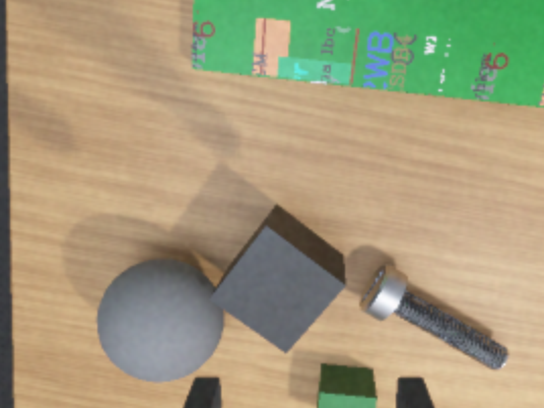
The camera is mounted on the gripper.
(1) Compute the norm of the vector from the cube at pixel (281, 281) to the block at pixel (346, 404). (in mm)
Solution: The distance from the cube at pixel (281, 281) to the block at pixel (346, 404) is 90 millimetres.
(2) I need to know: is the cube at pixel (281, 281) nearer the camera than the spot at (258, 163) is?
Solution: yes
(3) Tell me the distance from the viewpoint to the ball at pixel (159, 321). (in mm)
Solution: The photo places the ball at pixel (159, 321) at a depth of 242 millimetres.
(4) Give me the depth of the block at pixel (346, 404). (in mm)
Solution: The camera sees the block at pixel (346, 404) at a depth of 274 millimetres.
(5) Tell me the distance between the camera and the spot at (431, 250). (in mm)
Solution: The photo places the spot at (431, 250) at a depth of 283 millimetres.
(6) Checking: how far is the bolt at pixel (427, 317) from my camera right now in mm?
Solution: The bolt at pixel (427, 317) has a depth from the camera of 270 millimetres.
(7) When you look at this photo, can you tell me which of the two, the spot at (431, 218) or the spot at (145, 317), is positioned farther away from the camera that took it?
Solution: Ranking the spot at (431, 218) and the spot at (145, 317) by depth, the farther comes out as the spot at (431, 218).
